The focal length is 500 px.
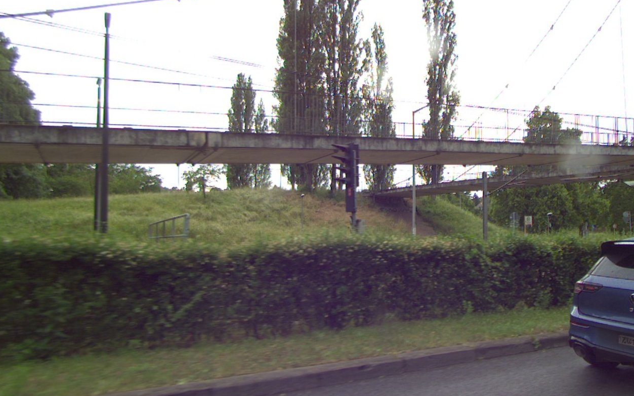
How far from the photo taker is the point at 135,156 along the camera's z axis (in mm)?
14664

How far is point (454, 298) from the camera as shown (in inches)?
325

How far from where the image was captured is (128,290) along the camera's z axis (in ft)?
20.5

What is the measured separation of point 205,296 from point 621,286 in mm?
4699

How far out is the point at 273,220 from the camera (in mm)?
42940

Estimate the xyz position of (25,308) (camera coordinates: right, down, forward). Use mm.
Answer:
(-3112, 1141, 5487)

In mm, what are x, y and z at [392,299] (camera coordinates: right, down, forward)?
(1210, 1545, 7767)

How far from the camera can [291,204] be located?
156 ft

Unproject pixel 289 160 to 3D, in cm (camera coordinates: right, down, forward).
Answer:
(-92, -124, 1737)

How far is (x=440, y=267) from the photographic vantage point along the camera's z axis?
802 cm

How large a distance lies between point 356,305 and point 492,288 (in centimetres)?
283

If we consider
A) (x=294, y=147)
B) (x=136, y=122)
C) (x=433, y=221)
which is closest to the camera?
(x=294, y=147)

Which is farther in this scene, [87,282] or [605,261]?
[87,282]

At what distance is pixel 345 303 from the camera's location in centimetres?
722

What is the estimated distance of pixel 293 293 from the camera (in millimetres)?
7051

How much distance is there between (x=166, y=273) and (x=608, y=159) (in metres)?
25.0

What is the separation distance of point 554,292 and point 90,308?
16.3 ft

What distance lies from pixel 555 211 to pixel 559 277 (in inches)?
2124

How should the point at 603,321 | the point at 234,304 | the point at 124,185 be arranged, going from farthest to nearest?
the point at 124,185 > the point at 234,304 > the point at 603,321

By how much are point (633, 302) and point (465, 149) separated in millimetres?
14130

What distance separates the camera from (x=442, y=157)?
1908 cm

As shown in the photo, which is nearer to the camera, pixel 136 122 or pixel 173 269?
pixel 173 269
